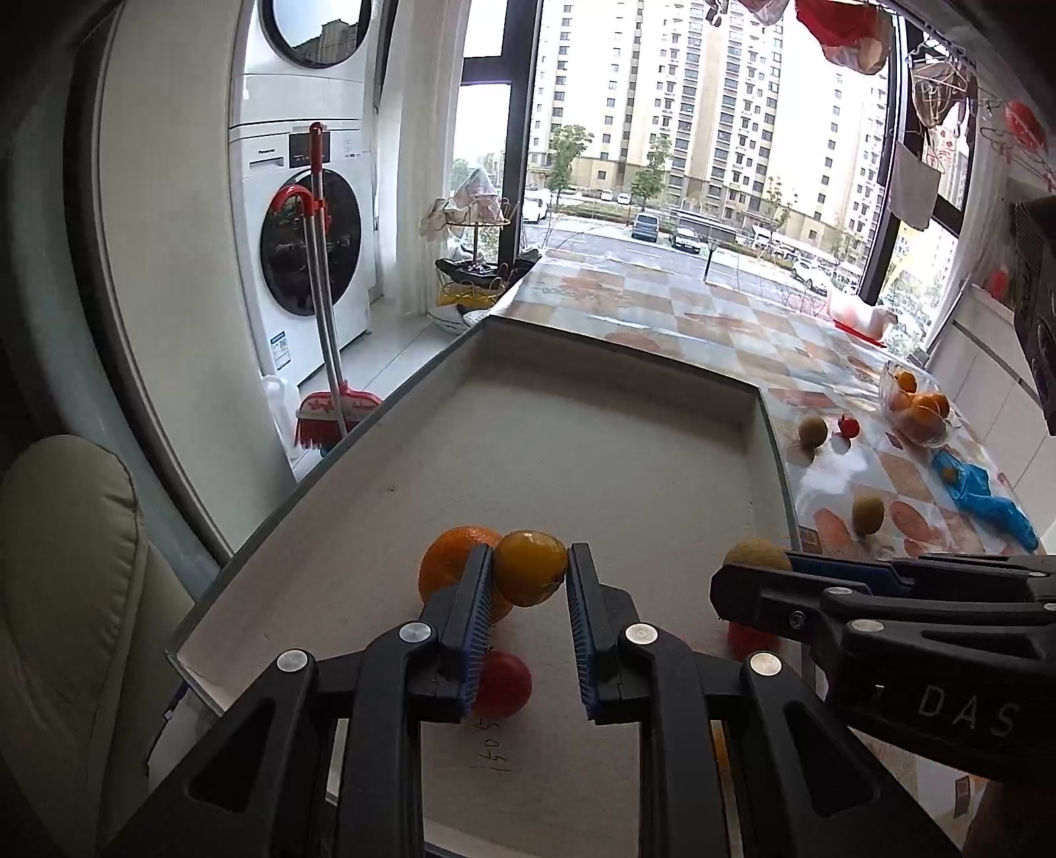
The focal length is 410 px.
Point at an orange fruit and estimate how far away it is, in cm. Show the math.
Pixel: (529, 558)
Edge pixels: (530, 530), (530, 606)
Span in pixels = 606 - 530 = 76 px
Physical span ≈ 2.2 cm
Distance = focal length · physical span / span in pixels = 410 · 2.2 / 76 = 11.9 cm
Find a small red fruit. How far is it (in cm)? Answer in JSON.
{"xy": [849, 427], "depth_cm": 28.3}
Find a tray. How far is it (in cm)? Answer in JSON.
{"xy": [643, 457], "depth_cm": 23.9}
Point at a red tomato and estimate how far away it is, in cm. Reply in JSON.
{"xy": [503, 689], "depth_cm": 11.2}
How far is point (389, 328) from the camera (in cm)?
160.8
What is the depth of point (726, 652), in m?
0.145
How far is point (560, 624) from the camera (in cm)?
15.2
